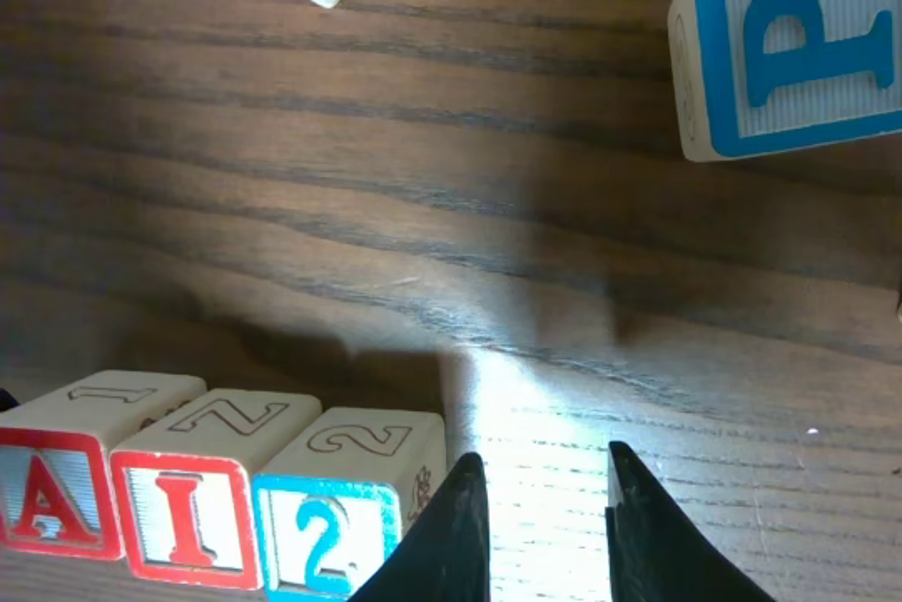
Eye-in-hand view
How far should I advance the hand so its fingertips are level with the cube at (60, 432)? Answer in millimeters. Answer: 12 mm ahead.
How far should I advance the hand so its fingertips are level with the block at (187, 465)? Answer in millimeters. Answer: 8 mm ahead.
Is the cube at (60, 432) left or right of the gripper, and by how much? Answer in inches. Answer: 3.6 in to the left, approximately.
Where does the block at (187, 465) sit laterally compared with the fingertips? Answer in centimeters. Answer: Should be 6.5 cm to the left.
